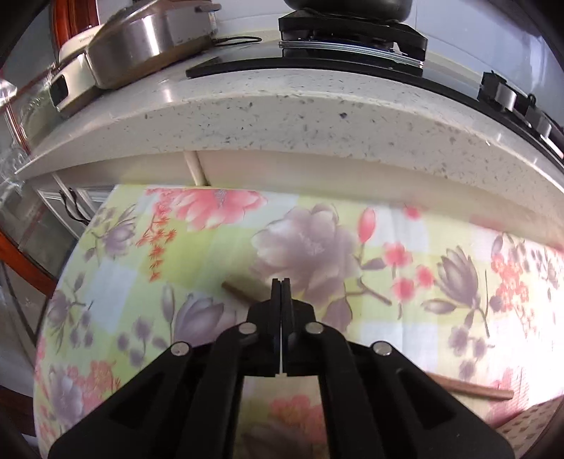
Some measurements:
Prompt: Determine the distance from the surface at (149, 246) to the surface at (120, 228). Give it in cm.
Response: 5.7 cm

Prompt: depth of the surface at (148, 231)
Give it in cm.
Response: 17.2 cm

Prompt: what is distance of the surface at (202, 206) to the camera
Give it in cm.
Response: 18.4 cm

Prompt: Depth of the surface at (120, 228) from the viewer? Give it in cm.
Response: 17.8 cm

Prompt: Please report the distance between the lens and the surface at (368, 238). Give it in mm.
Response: 154 mm

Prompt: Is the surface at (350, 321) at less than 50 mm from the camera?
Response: no

